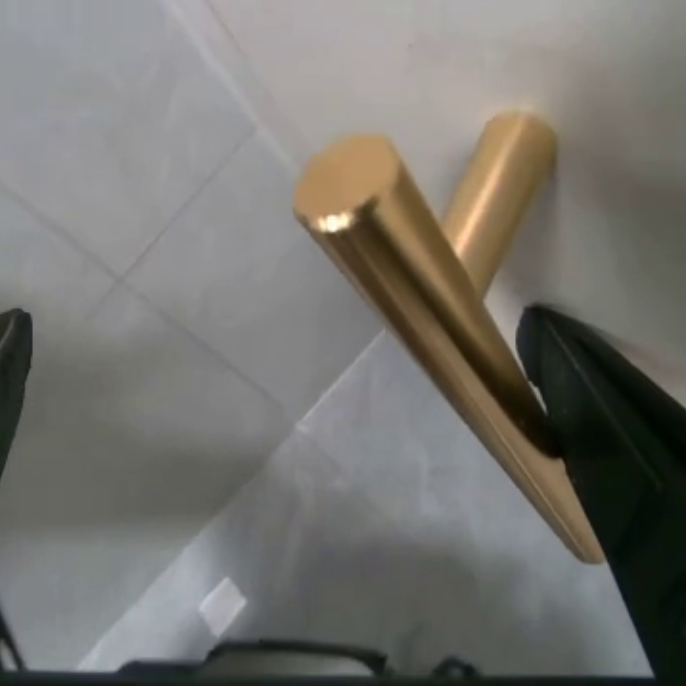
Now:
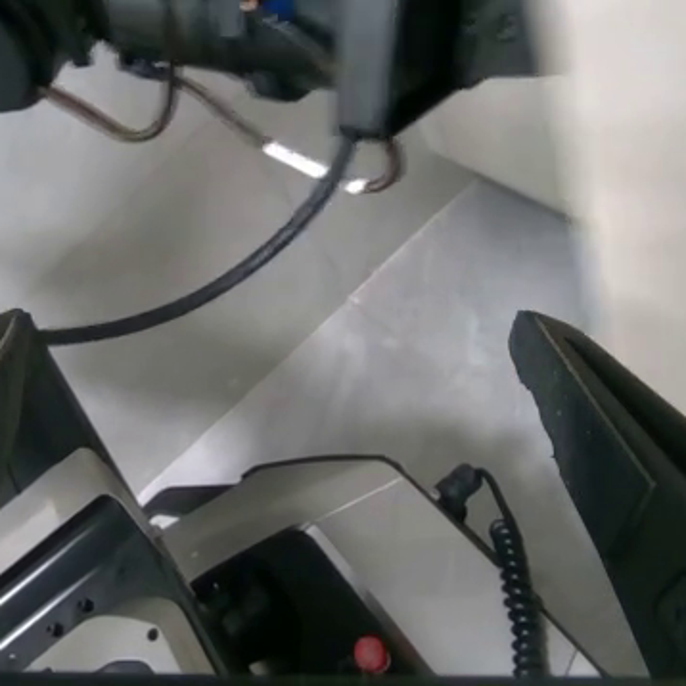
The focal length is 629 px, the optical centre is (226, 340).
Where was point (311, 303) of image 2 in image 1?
[255, 434]
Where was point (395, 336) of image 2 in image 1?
[345, 475]
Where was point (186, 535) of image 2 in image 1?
out of view
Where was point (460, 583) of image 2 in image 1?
out of view
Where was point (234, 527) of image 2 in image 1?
out of view
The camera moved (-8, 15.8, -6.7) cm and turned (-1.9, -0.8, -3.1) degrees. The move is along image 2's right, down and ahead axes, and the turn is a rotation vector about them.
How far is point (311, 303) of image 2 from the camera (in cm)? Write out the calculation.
In image 1: (255, 434)
Lens distortion: small
With the camera's turn undone = (255, 434) rotated by (1.9, 0.8, 3.1) degrees = (259, 414)
Shift in y = 414 − 303 = 111 px
Pixels from centre = 414 − 340 = 74 px
Depth = (focal length × move down − pixels from centre × move ahead) / shift = (629 × 15.8 − 74 × (-6.7)) / 111 = (9938.2 − (-495.8)) / 111 = 10434 / 111 = 94.0 cm
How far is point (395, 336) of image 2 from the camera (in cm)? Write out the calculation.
In image 1: (345, 475)
Lens distortion: small
With the camera's turn undone = (345, 475) rotated by (1.9, 0.8, 3.1) degrees = (346, 460)
Shift in y = 460 − 336 = 124 px
Pixels from centre = 460 − 340 = 120 px
Depth = (focal length × move down − pixels from centre × move ahead) / shift = (629 × 15.8 − 120 × (-6.7)) / 124 = (9938.2 − (-804)) / 124 = 10742.2 / 124 = 86.6 cm
